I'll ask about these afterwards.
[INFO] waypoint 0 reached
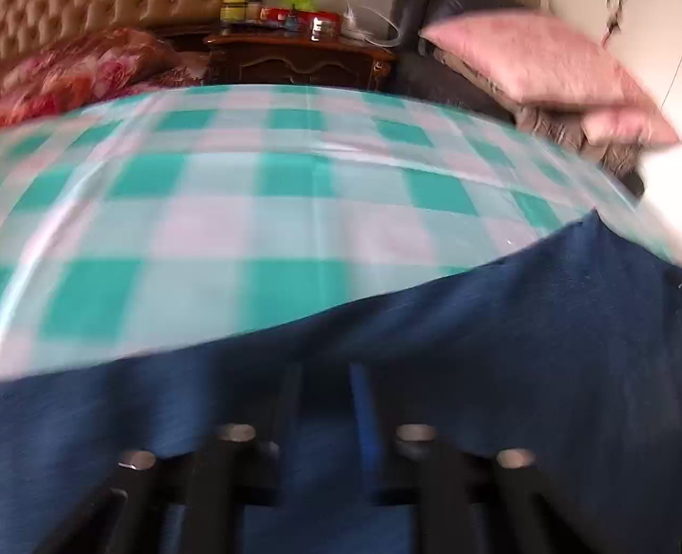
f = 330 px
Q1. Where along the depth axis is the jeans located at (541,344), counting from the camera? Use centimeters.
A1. roughly 14.9 centimeters

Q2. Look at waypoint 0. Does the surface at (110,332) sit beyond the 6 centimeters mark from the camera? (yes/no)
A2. yes

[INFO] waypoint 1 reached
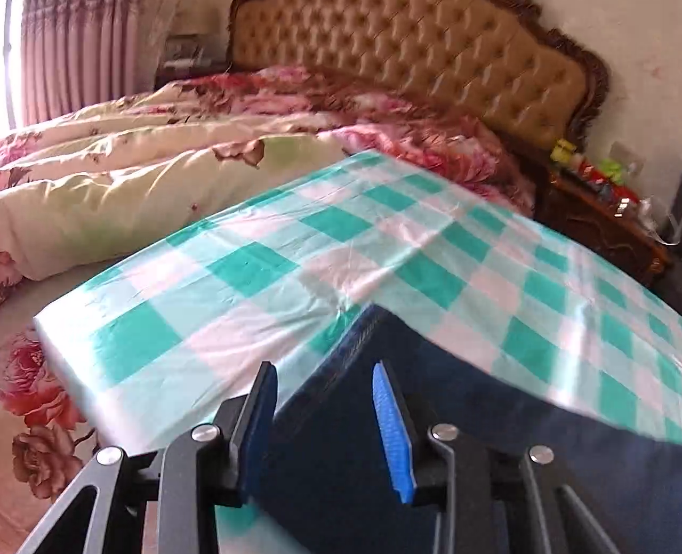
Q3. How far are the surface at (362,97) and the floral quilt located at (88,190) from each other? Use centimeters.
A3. roughly 109.6 centimeters

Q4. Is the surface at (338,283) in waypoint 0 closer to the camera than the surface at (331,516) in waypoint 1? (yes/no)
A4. no

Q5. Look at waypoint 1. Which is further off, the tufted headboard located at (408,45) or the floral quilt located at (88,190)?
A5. the tufted headboard

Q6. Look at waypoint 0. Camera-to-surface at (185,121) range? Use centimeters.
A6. roughly 28.0 centimeters

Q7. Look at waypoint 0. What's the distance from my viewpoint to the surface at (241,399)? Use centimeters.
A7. roughly 10.9 centimeters

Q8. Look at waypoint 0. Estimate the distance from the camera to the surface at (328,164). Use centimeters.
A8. roughly 25.0 centimeters

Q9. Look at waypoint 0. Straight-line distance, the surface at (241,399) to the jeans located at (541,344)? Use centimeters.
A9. roughly 14.9 centimeters

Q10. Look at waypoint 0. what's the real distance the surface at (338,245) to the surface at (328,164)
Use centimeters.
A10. roughly 9.3 centimeters

